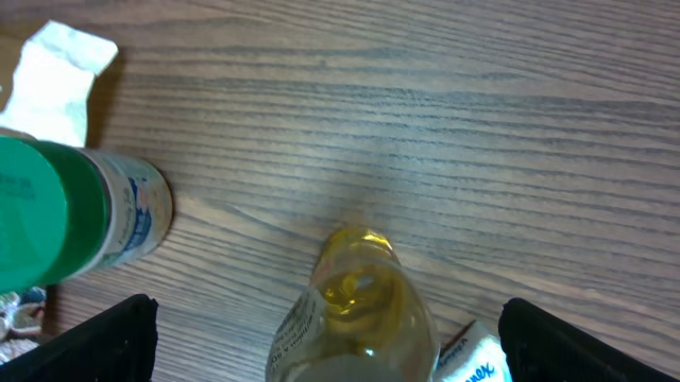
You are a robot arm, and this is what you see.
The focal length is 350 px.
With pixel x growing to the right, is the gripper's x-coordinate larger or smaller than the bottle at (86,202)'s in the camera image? Larger
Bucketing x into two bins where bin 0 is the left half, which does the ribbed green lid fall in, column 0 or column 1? Column 0
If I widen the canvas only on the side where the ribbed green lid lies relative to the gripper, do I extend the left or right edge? Left
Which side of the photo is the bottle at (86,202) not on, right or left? Right
